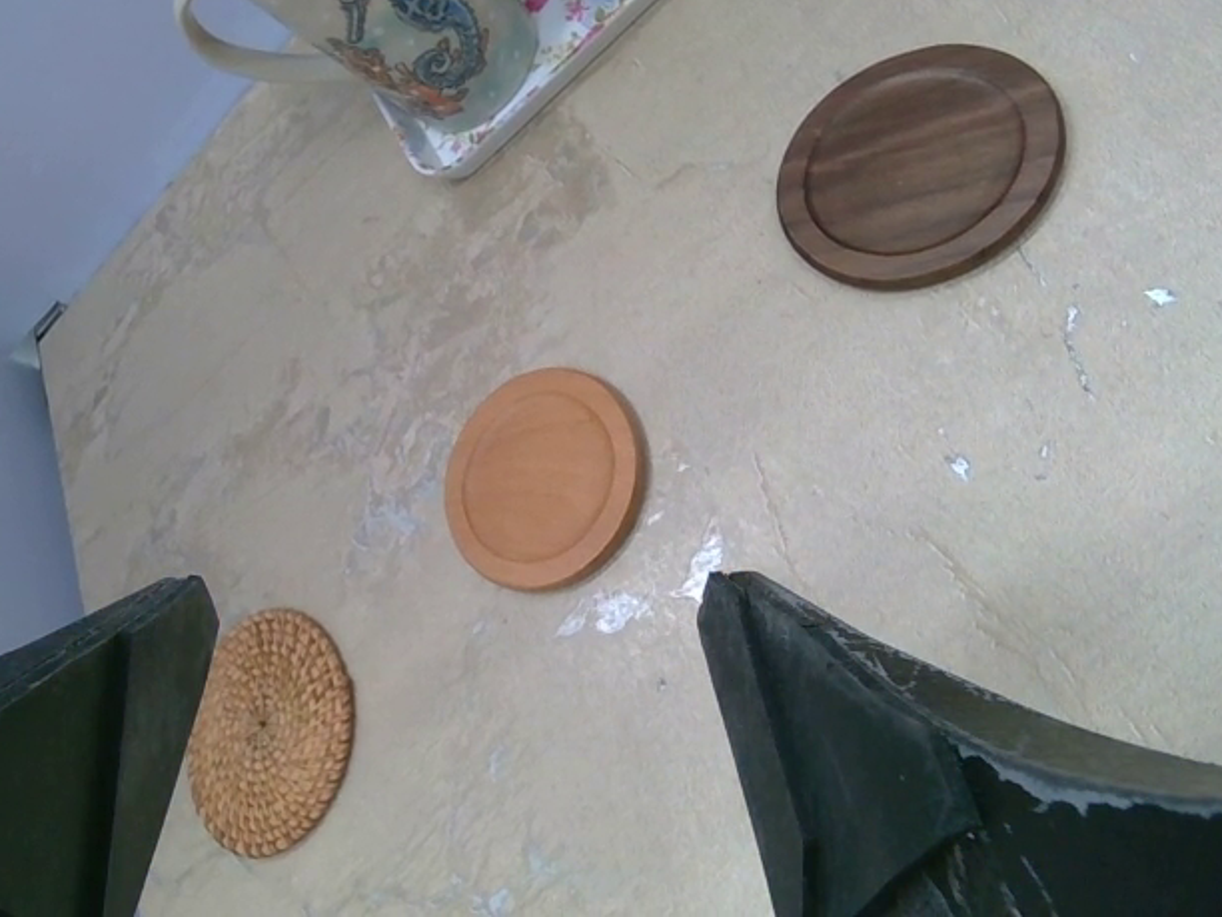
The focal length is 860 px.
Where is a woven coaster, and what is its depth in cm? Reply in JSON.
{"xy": [272, 726], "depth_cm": 38.6}
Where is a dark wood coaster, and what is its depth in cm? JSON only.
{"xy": [925, 152], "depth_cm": 28.7}
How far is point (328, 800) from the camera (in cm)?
35.9
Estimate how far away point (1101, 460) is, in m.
0.240
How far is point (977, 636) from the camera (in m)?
0.245
